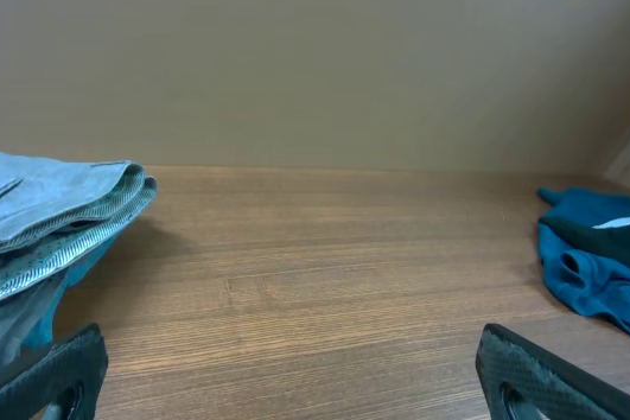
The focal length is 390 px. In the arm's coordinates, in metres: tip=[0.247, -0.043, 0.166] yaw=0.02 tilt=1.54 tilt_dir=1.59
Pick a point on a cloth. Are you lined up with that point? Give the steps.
Cloth: at (16, 212)
Going straight down, the gripper lands: below the image
Offset right in the image ≈ -0.199 m
Offset up in the image ≈ 0.184 m
Image right, in the arm's axes = (cos(yaw), sin(yaw)) = (cos(0.02), sin(0.02)) = (1.000, 0.020)
Image up, in the arm's axes = (-sin(yaw), cos(yaw)) = (-0.020, 1.000)
Move = offset right × image right + offset up × image up = -0.199 × (1.000, 0.020) + 0.184 × (-0.020, 1.000) = (-0.203, 0.180) m
New position = tip + move = (0.247, -0.043) + (-0.203, 0.180) = (0.044, 0.137) m
Length of the move = √((-0.203)² + 0.180²) = 0.271 m
Lined up (within 0.02 m)? 0.271 ≥ 0.02, so no
